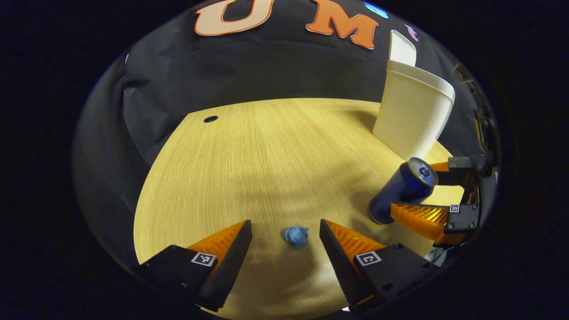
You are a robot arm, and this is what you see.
What's the distance from my viewpoint to the point at x=195, y=185? Round it.
22 cm
Which one's nearer, the point at x=212, y=179 or the point at x=248, y=214?
The point at x=248, y=214
Is the point at x=338, y=94 more than 83 cm from where the picture was taken? Return a boolean.
False
